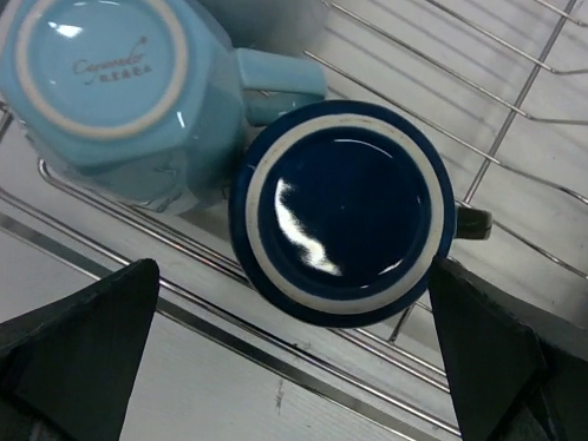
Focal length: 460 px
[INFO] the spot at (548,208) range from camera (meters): 0.276
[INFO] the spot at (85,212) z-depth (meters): 0.264
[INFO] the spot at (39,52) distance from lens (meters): 0.129
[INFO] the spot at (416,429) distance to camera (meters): 0.273
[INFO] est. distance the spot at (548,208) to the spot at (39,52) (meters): 0.273
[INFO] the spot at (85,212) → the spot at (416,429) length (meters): 0.232
